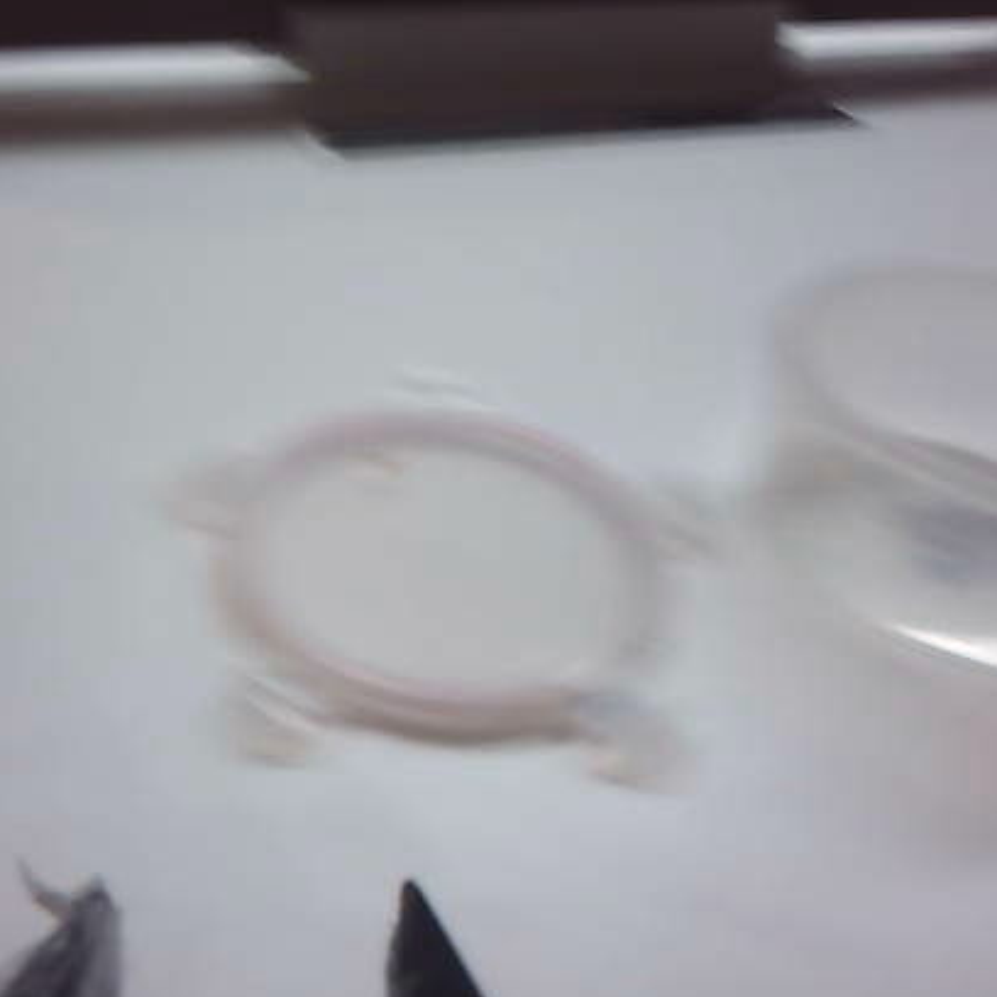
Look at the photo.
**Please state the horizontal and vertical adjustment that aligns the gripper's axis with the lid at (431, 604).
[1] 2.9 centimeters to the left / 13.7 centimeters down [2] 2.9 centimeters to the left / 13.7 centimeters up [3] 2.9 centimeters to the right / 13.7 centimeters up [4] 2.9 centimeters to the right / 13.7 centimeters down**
[4] 2.9 centimeters to the right / 13.7 centimeters down

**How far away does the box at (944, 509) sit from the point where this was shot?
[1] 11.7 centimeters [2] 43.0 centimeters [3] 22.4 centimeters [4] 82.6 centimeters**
[2] 43.0 centimeters

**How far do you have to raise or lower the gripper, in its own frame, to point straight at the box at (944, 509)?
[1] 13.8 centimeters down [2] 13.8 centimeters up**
[1] 13.8 centimeters down

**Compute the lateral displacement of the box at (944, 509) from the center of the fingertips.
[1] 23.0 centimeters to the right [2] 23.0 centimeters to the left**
[1] 23.0 centimeters to the right

